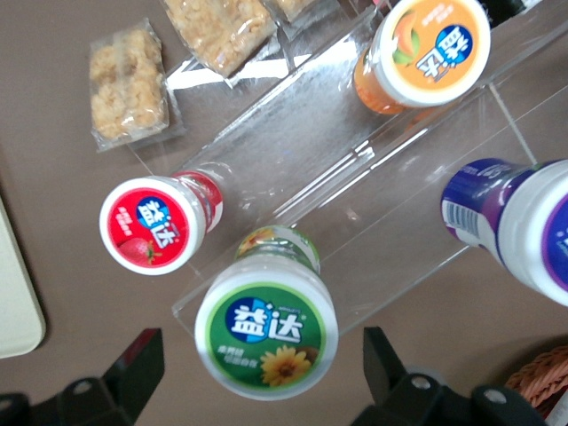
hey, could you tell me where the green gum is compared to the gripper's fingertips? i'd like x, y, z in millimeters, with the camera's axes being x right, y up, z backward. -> [2, 12, 29]
